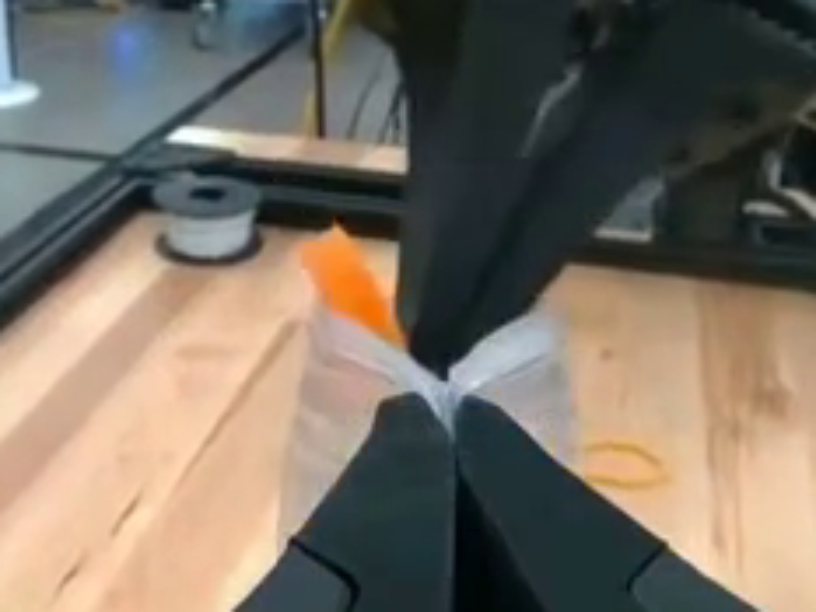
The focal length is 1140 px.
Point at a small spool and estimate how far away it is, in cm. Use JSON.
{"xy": [211, 204], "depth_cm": 70.6}
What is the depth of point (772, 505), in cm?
48.0
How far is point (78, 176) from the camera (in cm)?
303.9
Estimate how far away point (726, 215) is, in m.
0.679
